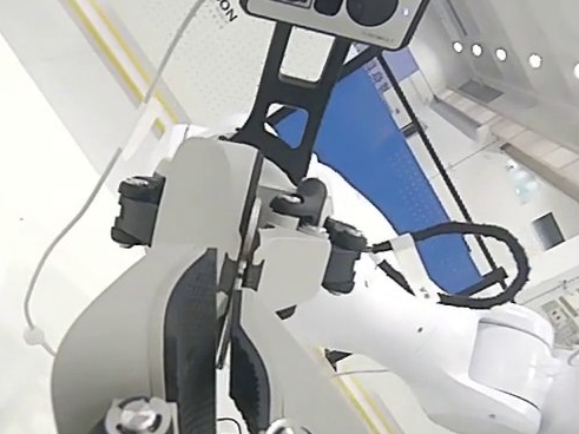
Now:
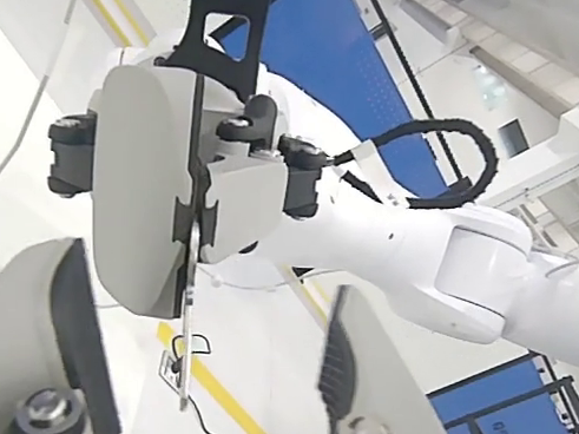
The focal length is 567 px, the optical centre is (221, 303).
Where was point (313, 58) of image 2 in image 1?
[350, 153]
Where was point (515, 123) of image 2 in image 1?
[549, 216]
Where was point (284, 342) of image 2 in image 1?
hidden
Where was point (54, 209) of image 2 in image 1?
[99, 282]
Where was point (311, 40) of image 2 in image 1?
[349, 138]
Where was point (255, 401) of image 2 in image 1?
out of view
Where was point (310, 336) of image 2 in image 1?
hidden
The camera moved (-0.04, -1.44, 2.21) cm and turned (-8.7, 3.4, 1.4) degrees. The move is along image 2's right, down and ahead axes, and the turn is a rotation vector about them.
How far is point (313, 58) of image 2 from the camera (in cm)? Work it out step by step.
Same point in image 1: (350, 153)
Lens distortion: small
Corrected for the turn = (350, 153) rotated by (8.7, -3.4, -1.4) degrees = (316, 56)
Shift in x = 316 - 313 = 3 px, too small to triangulate
Depth ≈ 283.1 cm
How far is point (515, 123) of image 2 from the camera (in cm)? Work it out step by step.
Same point in image 1: (549, 216)
Lens distortion: too large to triangulate
Depth ≈ 596.4 cm
